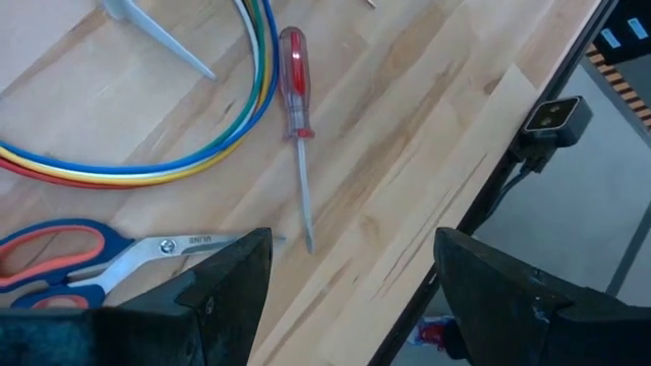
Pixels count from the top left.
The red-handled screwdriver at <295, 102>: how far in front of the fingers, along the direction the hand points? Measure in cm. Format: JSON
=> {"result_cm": 18.2}
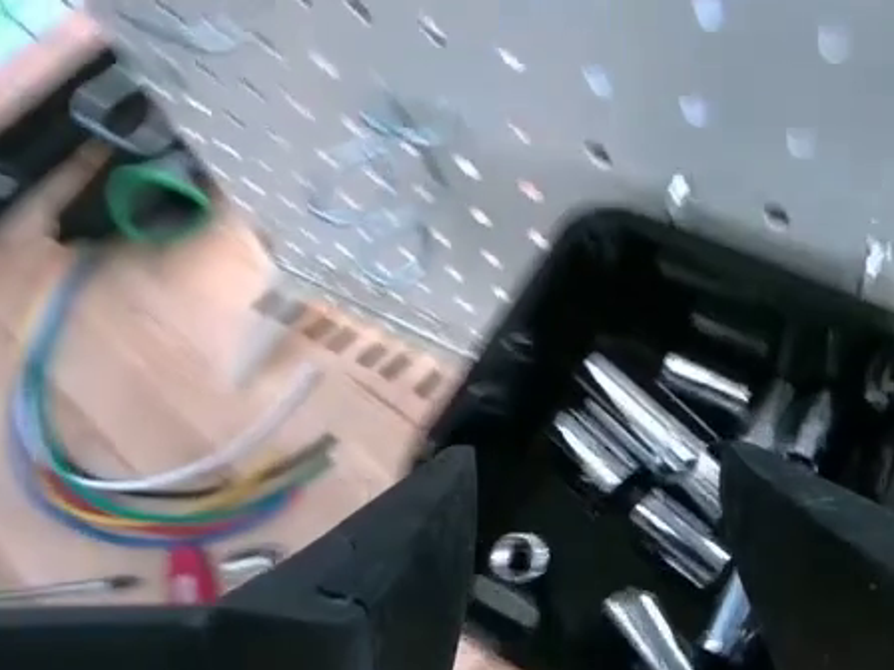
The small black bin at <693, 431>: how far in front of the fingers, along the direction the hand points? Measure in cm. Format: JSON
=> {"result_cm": 6.8}
